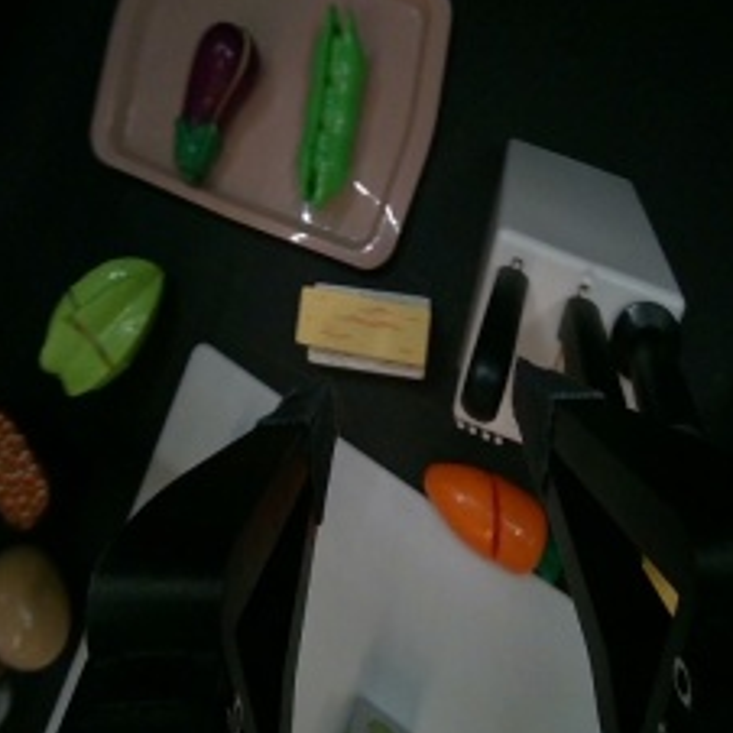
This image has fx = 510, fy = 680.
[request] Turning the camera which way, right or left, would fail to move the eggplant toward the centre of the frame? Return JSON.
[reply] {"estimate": "right"}
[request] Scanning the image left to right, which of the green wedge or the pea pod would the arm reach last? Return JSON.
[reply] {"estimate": "the pea pod"}
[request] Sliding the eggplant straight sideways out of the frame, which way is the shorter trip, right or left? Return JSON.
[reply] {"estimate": "left"}
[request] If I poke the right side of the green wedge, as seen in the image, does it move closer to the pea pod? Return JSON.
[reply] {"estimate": "no"}
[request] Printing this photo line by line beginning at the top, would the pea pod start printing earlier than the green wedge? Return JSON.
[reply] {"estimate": "yes"}
